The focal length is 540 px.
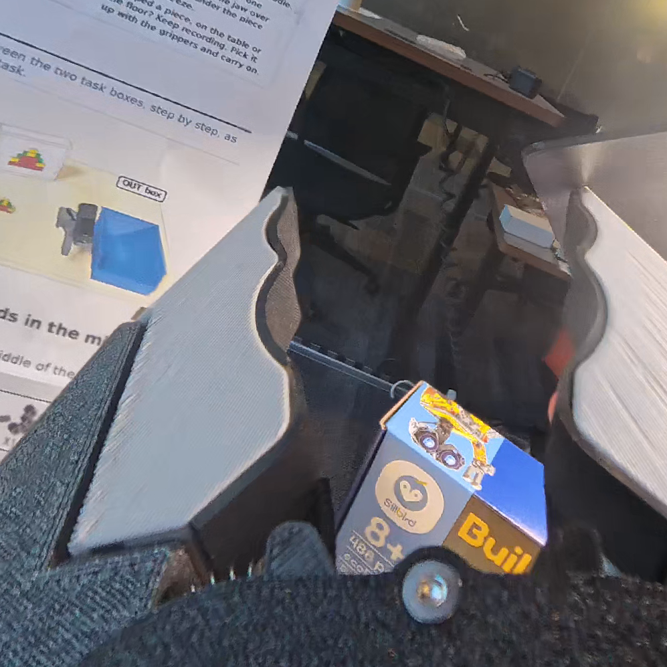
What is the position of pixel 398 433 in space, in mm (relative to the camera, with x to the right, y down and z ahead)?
(41, 55, 326)

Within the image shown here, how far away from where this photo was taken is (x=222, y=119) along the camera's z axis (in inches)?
7.90

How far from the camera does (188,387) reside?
8.5 cm

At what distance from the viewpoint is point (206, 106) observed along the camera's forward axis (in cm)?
20.0

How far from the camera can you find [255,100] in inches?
7.95

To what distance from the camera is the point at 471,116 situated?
1.412m

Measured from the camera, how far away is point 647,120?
9.914ft

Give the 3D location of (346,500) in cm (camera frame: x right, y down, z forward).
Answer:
(1.4, 10.3, 37.4)

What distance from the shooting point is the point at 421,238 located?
9.286ft

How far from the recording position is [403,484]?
1.093ft

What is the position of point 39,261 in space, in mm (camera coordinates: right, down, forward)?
(-96, -27, 204)

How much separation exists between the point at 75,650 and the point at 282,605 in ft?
0.066

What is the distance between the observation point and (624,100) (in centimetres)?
304.1
